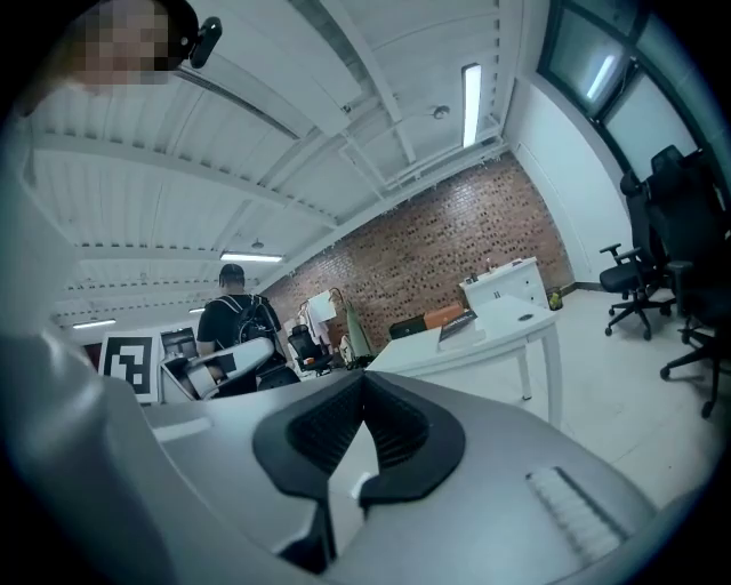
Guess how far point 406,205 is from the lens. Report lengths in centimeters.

269.0 centimeters

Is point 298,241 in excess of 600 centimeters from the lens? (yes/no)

No

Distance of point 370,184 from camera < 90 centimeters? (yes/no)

No

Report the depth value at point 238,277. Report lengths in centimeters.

103.8 centimeters

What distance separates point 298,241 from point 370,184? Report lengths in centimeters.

215.0 centimeters

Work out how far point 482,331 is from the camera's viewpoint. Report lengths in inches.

21.5 inches

